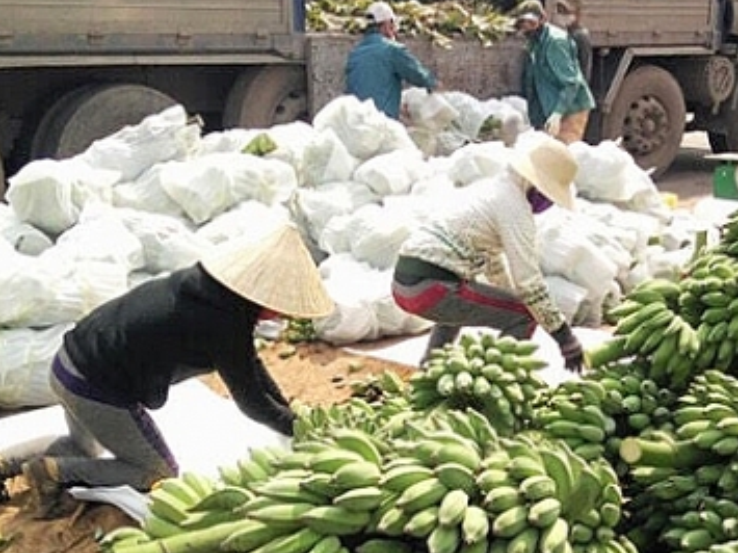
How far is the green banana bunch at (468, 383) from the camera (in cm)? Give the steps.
Edge pixels: (421, 364), (540, 396)
True size ≈ 34.6 cm
Size in pixels = sqrt((540 - 421)^2 + (396 - 364)^2) = 123 px
Focal length ≈ 1070 px
Depth = focal length * true size / size in pixels = 1070 * 34.6 / 123 = 301.0 cm
